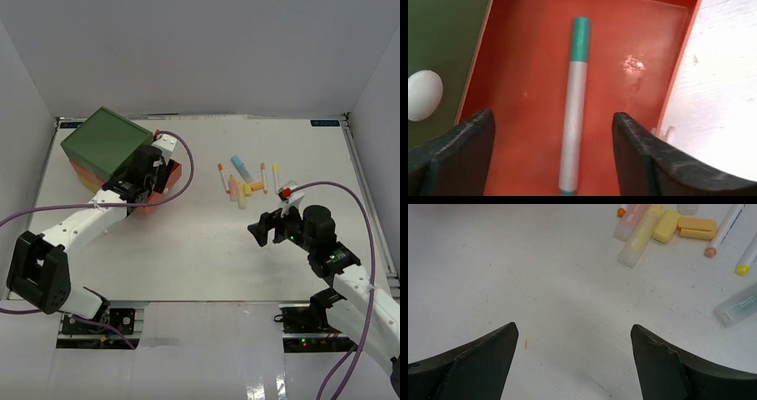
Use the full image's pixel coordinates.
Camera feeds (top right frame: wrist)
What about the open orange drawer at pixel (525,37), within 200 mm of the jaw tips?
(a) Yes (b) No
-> a
